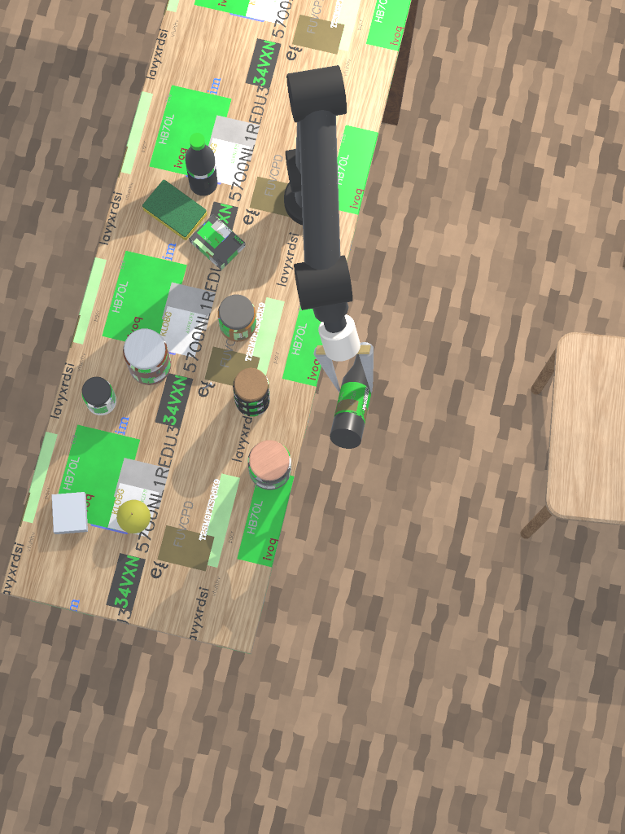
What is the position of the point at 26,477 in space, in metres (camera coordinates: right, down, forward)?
(-0.733, 0.155, 4.079)

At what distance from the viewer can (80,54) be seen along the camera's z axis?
14.220ft

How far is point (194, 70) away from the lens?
3.405 metres

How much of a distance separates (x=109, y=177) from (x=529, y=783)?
1911 mm

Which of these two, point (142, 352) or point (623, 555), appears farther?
point (623, 555)

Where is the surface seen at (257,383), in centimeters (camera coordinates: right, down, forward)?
(-10.7, -6.6, 311.4)

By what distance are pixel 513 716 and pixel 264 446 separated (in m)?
1.238

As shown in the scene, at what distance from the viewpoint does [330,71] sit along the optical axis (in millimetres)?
2736

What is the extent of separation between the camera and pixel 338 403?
3.015 meters

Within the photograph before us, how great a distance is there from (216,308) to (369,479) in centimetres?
95.2

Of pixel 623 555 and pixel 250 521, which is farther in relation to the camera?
pixel 623 555

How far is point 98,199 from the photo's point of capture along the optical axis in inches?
167.11

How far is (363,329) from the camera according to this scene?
4177 mm

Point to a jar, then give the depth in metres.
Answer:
(269,465), 3.114 metres

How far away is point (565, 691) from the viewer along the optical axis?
398.0 cm

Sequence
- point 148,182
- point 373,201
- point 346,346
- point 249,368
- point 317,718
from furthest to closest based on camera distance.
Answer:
1. point 373,201
2. point 317,718
3. point 148,182
4. point 249,368
5. point 346,346

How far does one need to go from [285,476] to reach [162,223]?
61.2cm

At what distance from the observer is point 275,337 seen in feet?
10.758
